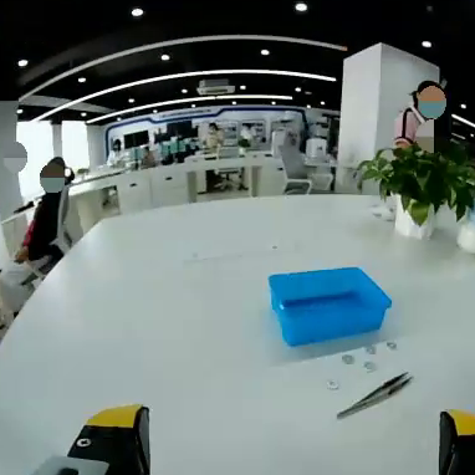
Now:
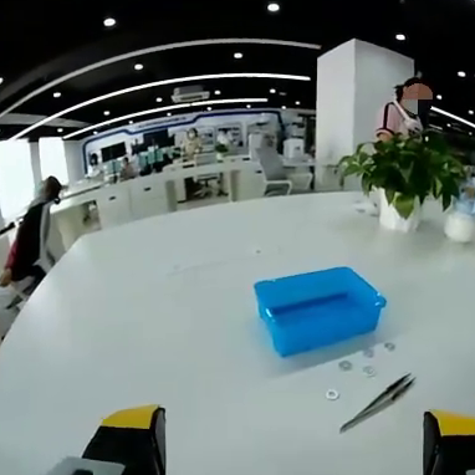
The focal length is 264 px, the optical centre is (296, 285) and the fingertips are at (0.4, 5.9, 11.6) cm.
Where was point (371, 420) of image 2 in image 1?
[366, 412]
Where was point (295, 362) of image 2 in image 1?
[301, 352]
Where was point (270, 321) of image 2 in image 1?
[281, 313]
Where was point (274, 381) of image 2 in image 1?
[279, 369]
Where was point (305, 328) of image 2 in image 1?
[313, 322]
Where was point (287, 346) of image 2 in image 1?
[295, 337]
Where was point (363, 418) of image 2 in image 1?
[359, 409]
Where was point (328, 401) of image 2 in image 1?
[328, 390]
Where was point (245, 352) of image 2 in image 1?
[255, 340]
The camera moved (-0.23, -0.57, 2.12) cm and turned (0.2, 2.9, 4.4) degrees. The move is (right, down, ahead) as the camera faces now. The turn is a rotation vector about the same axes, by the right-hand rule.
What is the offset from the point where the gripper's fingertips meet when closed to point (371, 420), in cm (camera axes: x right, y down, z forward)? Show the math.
Same point in image 1: (366, 412)
Lens distortion: too large to triangulate
Depth by eye: about 25.6 cm
Right of the camera: about 8.3 cm
Down from the camera: about 15.0 cm
Offset = (right, down, depth) - fingertips = (8.3, 15.0, 25.6) - (0.4, 5.9, 11.6) = (7.9, 9.1, 14.0) cm
Between the fingers? no
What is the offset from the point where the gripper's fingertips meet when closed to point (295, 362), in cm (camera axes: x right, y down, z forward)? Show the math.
Same point in image 1: (301, 352)
Lens distortion: small
Without the rotation = (301, 352) rotated by (-0.2, -2.9, -4.4) degrees = (293, 353)
Disparity in y = 353 - 362 = -9 px, too small to triangulate
Depth by eye: about 33.5 cm
Right of the camera: about -0.1 cm
Down from the camera: about 10.1 cm
Offset = (right, down, depth) - fingertips = (-0.1, 10.1, 33.5) - (0.4, 5.9, 11.6) = (-0.5, 4.2, 21.9) cm
Between the fingers? no
